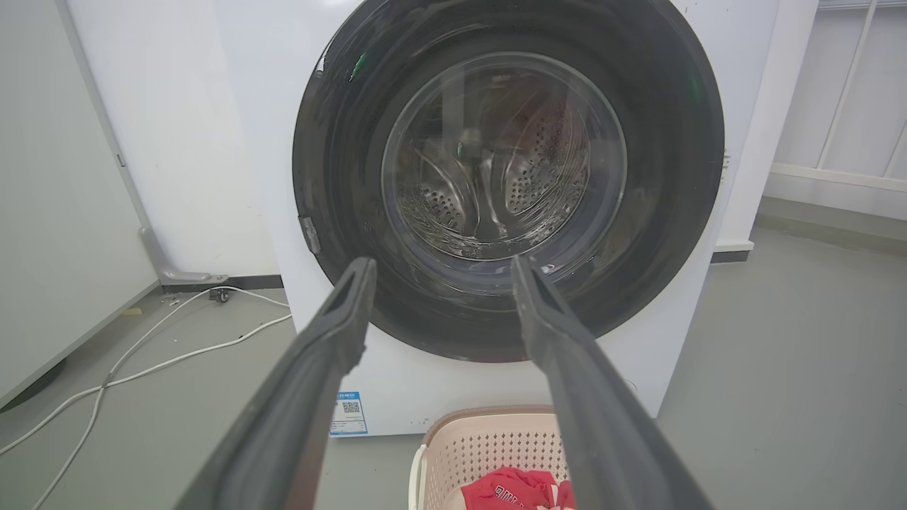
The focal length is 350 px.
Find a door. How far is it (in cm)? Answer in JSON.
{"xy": [340, 176], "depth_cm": 40.4}
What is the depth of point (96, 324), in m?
0.89
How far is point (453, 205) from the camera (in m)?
0.50
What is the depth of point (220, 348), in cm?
92.0
